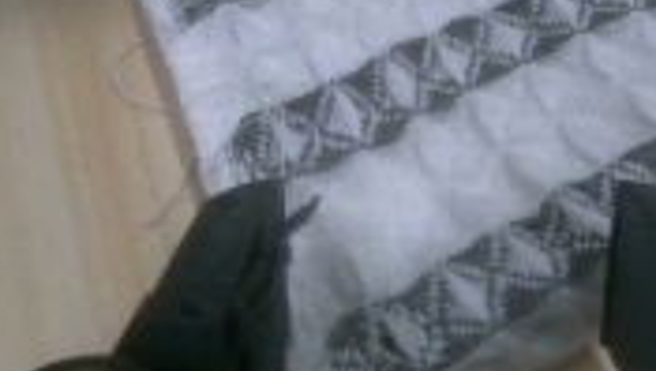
1. Work out how far the point at column 429, row 369 is from the camera's viewpoint. In inches, please. Answer in JSON.
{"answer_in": 4.0}
2. What's the depth to the point at column 249, row 312, in inches? Answer in JSON.
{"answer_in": 2.9}
3. Between the point at column 440, row 13 and the point at column 178, row 88, what's the distance, in inches? Answer in JSON.
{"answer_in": 1.7}
